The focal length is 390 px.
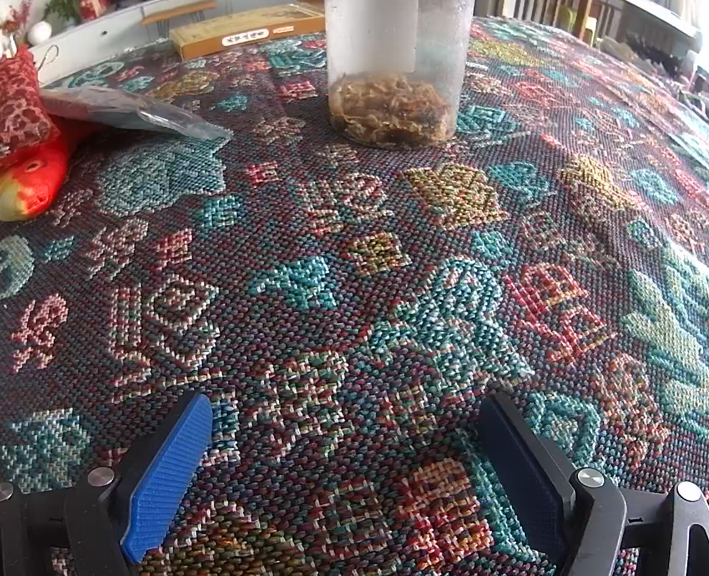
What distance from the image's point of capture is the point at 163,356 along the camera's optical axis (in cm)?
12.6

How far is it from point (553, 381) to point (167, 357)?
0.138m

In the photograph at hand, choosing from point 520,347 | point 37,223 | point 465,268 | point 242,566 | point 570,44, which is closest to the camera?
point 242,566

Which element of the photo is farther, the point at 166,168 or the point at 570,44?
the point at 570,44

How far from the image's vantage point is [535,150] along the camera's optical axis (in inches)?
8.36

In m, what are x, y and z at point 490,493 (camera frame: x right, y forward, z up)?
(0.041, 0.099, -0.061)

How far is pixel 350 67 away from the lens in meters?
0.185

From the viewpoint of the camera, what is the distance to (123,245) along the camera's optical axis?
161 millimetres

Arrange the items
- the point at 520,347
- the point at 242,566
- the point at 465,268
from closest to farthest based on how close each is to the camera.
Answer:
the point at 242,566 < the point at 520,347 < the point at 465,268

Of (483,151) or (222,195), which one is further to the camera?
(483,151)

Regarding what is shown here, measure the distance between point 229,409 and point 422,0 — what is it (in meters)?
0.195

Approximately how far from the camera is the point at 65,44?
5.495ft

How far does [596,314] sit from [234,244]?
158 mm

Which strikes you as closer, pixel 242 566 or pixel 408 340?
pixel 242 566

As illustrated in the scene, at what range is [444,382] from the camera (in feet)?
0.401

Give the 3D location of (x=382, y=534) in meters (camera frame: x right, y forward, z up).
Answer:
(0.008, 0.092, -0.069)

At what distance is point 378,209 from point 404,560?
0.142m

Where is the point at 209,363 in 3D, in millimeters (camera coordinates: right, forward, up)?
(-50, 125, -26)

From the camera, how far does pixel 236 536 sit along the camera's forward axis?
0.293ft

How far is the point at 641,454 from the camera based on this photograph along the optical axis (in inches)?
3.99

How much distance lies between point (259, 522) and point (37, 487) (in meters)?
0.086

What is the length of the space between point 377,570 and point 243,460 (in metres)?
0.051

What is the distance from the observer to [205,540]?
3.44 inches
